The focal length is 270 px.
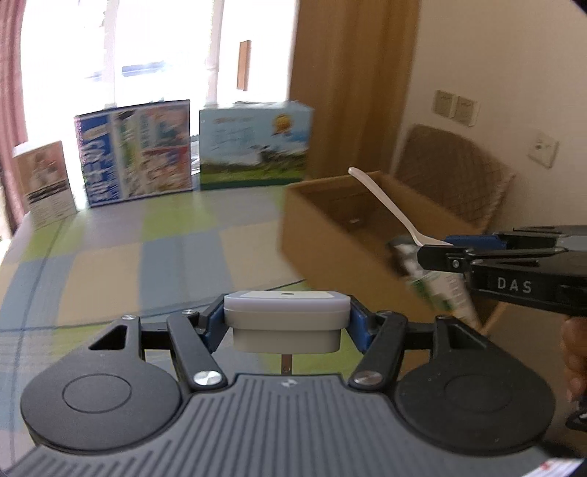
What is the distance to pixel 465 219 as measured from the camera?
702 mm

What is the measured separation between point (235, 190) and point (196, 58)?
1.23 meters

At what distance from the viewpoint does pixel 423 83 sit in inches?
31.07

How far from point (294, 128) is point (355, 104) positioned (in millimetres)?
334

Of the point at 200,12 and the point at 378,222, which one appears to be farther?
the point at 200,12

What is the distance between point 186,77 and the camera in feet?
4.49

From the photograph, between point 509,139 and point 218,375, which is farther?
point 509,139

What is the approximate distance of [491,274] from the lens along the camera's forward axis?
0.477 ft

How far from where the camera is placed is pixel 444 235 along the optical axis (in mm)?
401

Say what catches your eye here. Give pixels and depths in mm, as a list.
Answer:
- smooth white rectangular plug (286, 318): 120 mm

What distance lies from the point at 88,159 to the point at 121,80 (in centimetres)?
115.7

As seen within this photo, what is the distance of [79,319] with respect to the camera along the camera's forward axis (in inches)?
11.72

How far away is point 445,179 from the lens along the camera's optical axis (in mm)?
758

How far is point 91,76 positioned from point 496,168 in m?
1.88

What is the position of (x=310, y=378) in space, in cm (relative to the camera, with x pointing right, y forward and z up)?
(0.5, 6.1, -3.6)

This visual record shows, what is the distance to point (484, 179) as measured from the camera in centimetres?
63.0

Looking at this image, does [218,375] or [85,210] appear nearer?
[218,375]

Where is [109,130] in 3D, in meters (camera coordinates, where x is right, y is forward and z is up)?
(-0.369, 0.448, 0.215)
